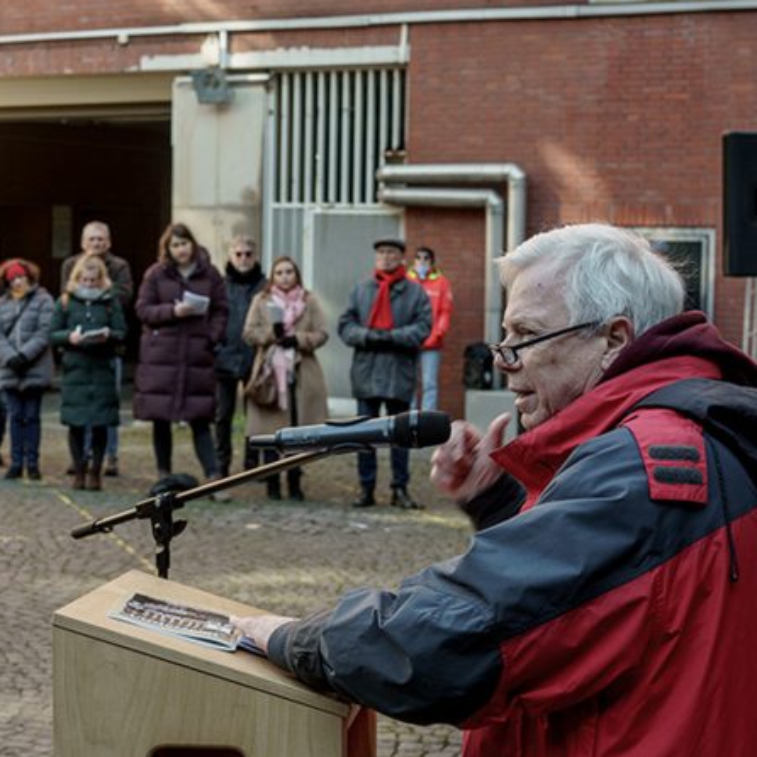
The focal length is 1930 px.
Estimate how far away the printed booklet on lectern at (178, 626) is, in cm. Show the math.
Edge pixels: (115, 611), (264, 654)
Actual size parallel to the image plane ≈ 25.6 cm
Size in the image = sqrt((264 - 115)^2 + (654 - 611)^2) = 155 px
Depth = focal length * actual size / size in the image = 1930 * 25.6 / 155 = 318.8 cm
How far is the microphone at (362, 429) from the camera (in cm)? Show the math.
Edge pixels: (250, 437), (450, 433)
Actual size parallel to the image plane ≈ 33.9 cm
Size in the image = sqrt((450 - 250)^2 + (437 - 433)^2) = 200 px
Depth = focal length * actual size / size in the image = 1930 * 33.9 / 200 = 327.1 cm
